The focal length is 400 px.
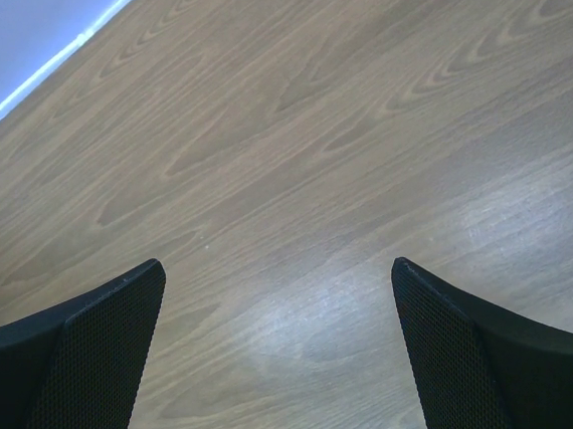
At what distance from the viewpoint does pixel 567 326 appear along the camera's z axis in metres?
0.235

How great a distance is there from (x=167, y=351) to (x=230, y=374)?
0.241 feet

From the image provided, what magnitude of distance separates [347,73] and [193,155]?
0.166 m

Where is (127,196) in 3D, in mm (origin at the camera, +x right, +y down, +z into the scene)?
(-171, -19, 424)

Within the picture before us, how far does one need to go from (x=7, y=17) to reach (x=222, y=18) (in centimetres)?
27.5

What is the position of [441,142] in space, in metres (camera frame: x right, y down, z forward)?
(0.113, -0.053, 0.285)

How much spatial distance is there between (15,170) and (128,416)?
534 mm

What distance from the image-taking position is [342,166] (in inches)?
12.50

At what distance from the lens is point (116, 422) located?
0.109 m

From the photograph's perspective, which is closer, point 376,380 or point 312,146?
point 376,380

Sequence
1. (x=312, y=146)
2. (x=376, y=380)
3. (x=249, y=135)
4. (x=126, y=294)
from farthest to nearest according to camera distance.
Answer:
(x=249, y=135)
(x=312, y=146)
(x=376, y=380)
(x=126, y=294)

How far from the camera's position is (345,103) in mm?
324

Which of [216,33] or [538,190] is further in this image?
[216,33]

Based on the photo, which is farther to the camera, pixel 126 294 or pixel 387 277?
pixel 387 277

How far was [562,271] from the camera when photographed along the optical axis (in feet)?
0.789

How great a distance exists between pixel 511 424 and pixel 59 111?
1.872 ft

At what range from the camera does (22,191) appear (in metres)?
0.514

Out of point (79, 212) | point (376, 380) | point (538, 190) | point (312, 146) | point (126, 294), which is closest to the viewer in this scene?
point (126, 294)

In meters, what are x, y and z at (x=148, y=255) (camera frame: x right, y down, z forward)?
(-0.139, 0.042, 0.398)

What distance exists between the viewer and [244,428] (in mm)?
323

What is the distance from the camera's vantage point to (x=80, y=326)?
0.092 metres

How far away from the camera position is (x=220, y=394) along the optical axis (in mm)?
338

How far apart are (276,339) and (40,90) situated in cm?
46.9
